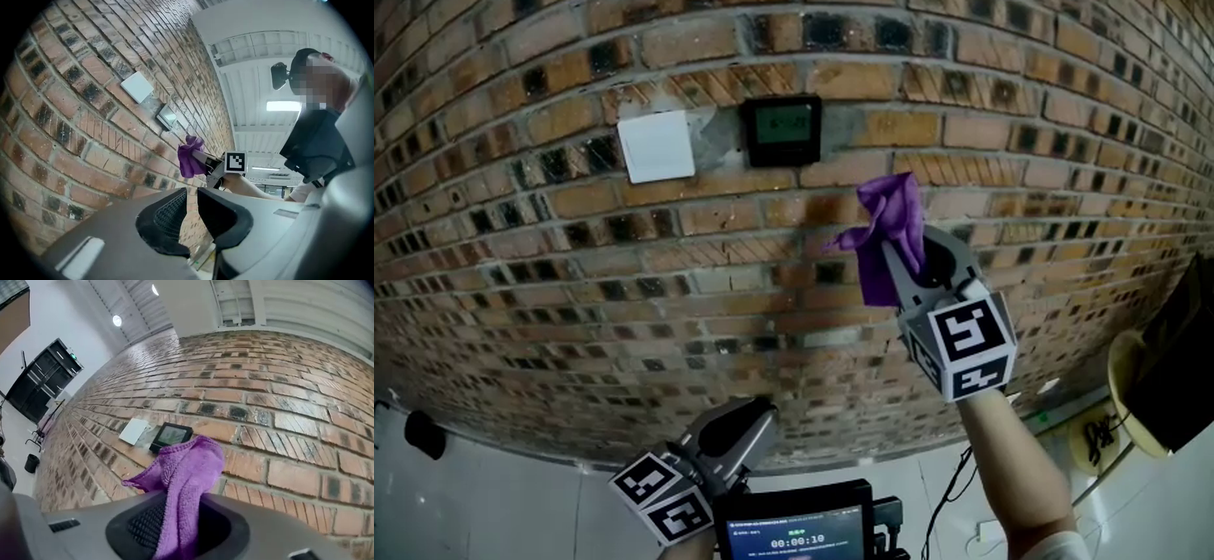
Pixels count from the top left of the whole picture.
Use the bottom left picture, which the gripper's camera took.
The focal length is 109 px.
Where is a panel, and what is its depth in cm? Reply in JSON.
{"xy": [169, 437], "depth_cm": 26.6}
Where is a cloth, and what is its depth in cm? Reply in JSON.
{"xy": [183, 485], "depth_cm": 8.9}
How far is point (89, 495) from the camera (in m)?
0.283
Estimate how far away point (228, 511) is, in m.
0.059
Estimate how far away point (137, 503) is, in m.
0.066
